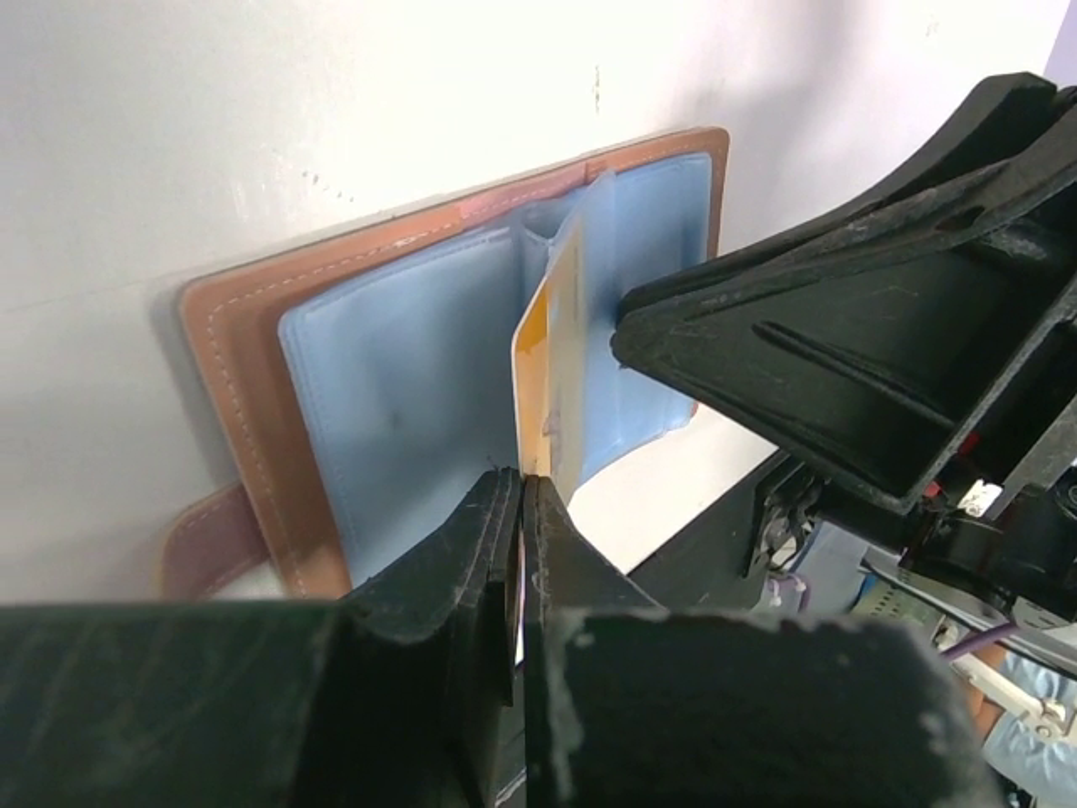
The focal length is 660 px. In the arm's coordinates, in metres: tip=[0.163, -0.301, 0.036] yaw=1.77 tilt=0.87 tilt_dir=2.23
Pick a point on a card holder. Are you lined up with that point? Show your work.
Card holder: pixel (397, 354)
Where the gripper would land if lowered vertically: (454, 439)
Offset right in the picture ≈ -0.014 m
Offset up in the picture ≈ 0.028 m
Picture right, in the arm's axes = (cos(yaw), sin(yaw)) = (cos(1.77), sin(1.77)) = (-0.198, 0.980)
Picture up, in the arm's axes = (-sin(yaw), cos(yaw)) = (-0.980, -0.198)
Move = offset right × picture right + offset up × picture up = -0.014 × (-0.198, 0.980) + 0.028 × (-0.980, -0.198) = (-0.025, -0.019) m
Target = tip + move = (0.163, -0.301) + (-0.025, -0.019) = (0.138, -0.320) m
Distance to move = √((-0.025)² + (-0.019)²) = 0.031 m
Lined up (within 0.02 m)? 0.031 ≥ 0.02, so no
